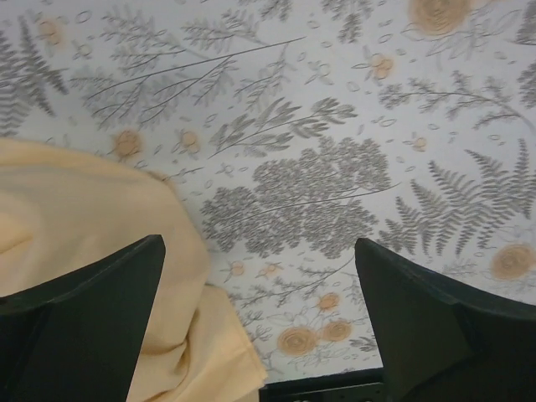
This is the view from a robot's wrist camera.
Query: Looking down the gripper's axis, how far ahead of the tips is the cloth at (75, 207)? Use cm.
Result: 5.5 centimeters.
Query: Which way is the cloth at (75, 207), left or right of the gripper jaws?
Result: Left.
